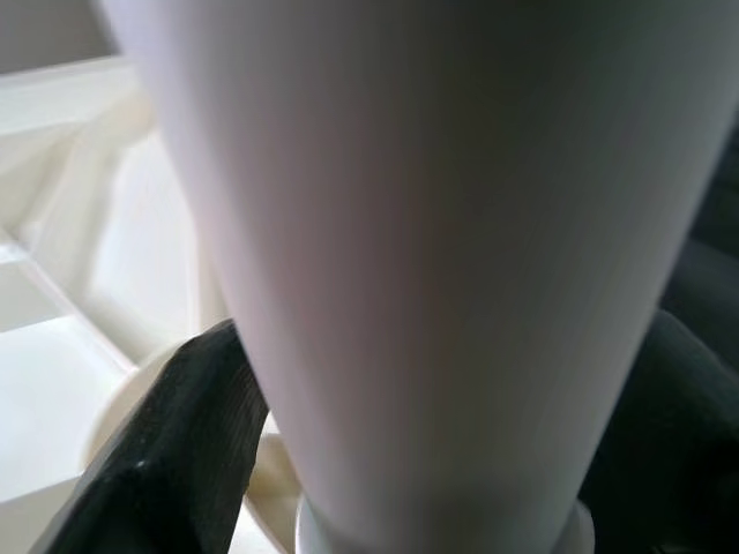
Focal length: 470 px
sensor-to-surface at (x=355, y=234) distance:
4.6 cm
depth to the surface at (x=420, y=89):
3.9 cm
the surface at (x=507, y=57)–the surface at (x=355, y=234) distance:
2.0 cm
the surface at (x=370, y=16) camera depth:
3.7 cm
the surface at (x=333, y=194) to the surface at (x=420, y=89) straight line:
1.2 cm
closest between the surface at (x=308, y=282) and the surface at (x=92, y=266):
the surface at (x=308, y=282)
the surface at (x=333, y=194) camera distance:
4.5 cm
